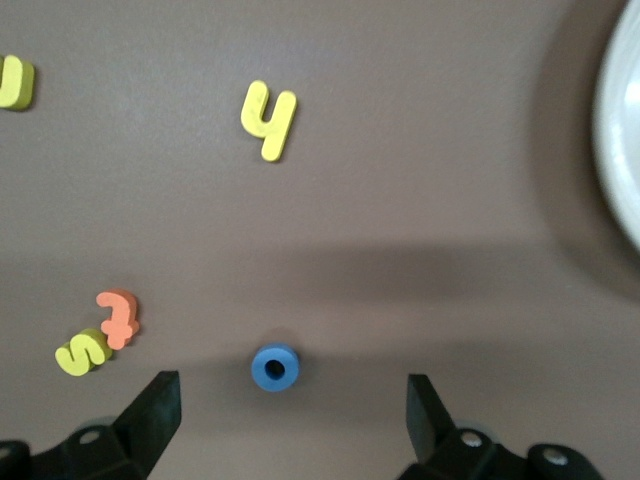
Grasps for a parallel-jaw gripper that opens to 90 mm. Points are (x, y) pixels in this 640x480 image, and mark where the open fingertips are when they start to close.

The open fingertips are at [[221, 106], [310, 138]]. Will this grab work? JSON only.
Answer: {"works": true}

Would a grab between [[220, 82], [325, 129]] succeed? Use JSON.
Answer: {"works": true}

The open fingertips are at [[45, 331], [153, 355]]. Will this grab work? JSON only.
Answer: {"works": true}

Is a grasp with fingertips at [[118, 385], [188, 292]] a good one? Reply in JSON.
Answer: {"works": false, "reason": "misses"}

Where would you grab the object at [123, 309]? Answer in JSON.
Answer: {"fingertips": [[67, 375], [148, 291]]}

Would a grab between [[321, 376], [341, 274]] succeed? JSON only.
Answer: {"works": false, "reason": "misses"}

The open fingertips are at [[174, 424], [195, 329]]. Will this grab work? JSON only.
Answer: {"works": false, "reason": "misses"}

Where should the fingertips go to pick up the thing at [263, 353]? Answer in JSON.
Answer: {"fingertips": [[233, 355], [317, 375]]}

